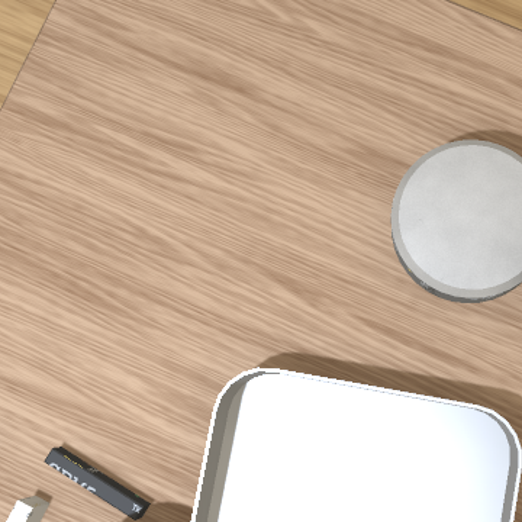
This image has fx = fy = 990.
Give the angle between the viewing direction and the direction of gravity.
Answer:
11 deg
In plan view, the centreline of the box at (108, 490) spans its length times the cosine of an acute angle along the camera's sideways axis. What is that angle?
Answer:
32 deg
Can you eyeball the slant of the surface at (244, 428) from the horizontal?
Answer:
0 deg
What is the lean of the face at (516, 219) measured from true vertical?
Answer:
90 deg
